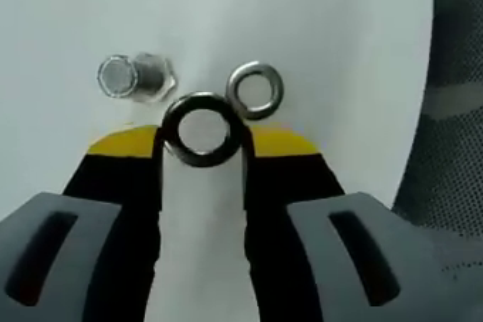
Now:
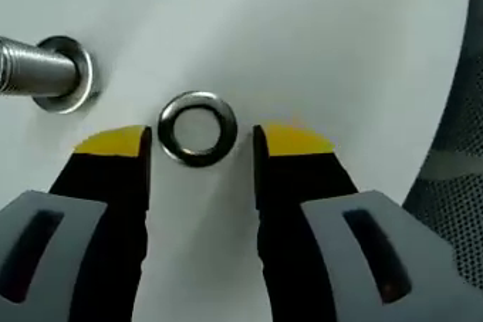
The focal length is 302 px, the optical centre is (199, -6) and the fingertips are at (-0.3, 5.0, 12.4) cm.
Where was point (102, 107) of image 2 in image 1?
[181, 94]
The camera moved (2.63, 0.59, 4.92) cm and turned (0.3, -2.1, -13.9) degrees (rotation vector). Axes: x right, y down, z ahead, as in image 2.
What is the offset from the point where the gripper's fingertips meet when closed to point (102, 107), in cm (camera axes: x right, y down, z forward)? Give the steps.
Same point in image 1: (181, 94)
Lens distortion: too large to triangulate
Estimated depth ≈ 13.2 cm
Right of the camera ≈ -4.6 cm
Down from the camera ≈ 5.4 cm
Offset = (right, down, depth) - fingertips = (-4.6, 5.4, 13.2) - (-0.3, 5.0, 12.4) = (-4.3, 0.4, 0.8) cm
Would the fingertips close on that exact spot? maybe
